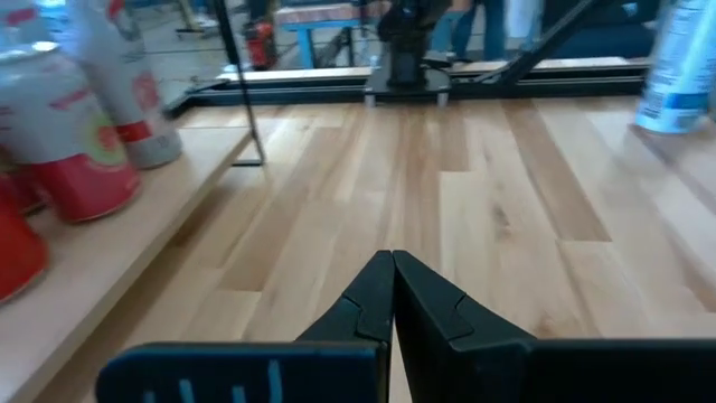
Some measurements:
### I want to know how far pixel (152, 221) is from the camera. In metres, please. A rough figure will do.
Approximately 0.28 m.

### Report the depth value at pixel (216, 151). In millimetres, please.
Roughly 370 mm from the viewpoint.

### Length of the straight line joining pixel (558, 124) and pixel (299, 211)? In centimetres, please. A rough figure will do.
34 cm

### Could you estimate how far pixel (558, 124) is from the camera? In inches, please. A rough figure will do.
I'd estimate 18 in.

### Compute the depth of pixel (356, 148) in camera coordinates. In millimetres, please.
It's roughly 448 mm from the lens.

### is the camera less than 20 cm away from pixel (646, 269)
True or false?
false

